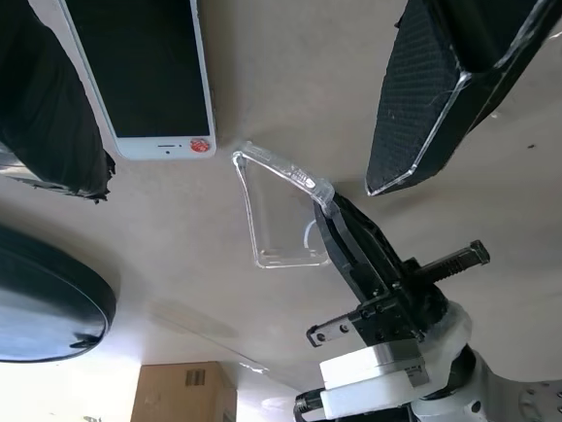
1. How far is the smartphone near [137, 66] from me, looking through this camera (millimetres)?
179 millimetres
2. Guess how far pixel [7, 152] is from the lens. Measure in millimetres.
67 millimetres
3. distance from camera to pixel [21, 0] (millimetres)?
67 millimetres
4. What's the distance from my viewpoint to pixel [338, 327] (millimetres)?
235 millimetres
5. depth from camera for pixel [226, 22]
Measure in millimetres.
168 millimetres
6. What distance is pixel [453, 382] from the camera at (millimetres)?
226 millimetres
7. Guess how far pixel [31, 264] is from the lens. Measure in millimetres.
269 millimetres
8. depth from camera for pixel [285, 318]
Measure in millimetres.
395 millimetres
